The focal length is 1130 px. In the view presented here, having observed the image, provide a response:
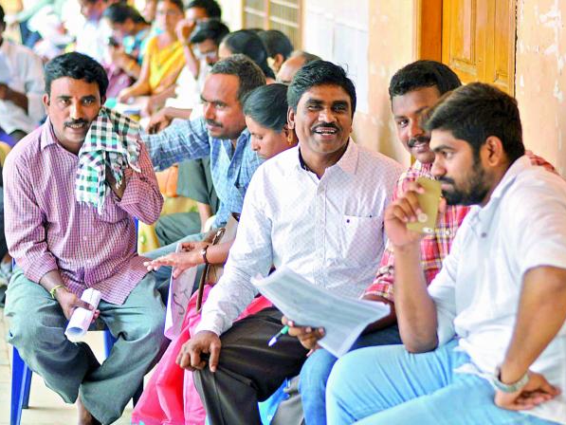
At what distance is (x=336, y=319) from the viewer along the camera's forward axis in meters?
2.94

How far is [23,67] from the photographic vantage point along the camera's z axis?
7970mm

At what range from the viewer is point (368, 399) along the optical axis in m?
2.88

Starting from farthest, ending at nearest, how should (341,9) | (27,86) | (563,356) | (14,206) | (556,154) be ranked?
(27,86) > (341,9) > (14,206) > (556,154) > (563,356)

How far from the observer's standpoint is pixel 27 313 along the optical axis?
3960 mm

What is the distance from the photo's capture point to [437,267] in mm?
3268

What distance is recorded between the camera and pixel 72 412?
15.2ft

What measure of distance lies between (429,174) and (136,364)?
136 cm

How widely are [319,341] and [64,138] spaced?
163 cm

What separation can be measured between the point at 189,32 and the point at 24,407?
4441 millimetres

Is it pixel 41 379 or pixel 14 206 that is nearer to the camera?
pixel 14 206

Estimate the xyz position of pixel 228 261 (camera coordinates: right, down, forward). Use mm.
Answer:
(-177, 160, 3693)

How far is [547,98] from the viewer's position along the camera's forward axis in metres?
3.36

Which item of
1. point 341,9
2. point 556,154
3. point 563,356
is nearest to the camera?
point 563,356

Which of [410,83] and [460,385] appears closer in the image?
[460,385]

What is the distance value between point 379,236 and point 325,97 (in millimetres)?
479

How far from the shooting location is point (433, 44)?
189 inches

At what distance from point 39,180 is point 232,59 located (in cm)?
107

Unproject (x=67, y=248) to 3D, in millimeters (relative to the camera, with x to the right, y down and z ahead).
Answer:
(-800, 132, 4202)

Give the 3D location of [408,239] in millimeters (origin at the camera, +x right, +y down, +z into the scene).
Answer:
(303, 65, 2739)

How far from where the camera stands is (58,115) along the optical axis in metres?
4.18

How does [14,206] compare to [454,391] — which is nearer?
[454,391]

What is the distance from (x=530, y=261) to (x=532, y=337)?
0.16 metres
